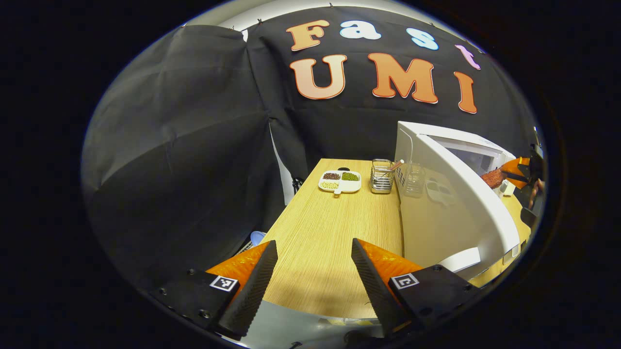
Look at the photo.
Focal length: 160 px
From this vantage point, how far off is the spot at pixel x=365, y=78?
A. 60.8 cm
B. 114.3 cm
A.

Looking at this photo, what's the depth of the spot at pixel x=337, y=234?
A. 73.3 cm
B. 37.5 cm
B.

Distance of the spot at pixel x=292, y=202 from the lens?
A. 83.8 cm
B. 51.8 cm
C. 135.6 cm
B.

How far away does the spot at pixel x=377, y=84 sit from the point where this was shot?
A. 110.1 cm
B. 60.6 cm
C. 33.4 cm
B.

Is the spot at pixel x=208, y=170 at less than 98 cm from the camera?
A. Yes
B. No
A.

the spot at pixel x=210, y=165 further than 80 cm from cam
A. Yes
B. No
B.

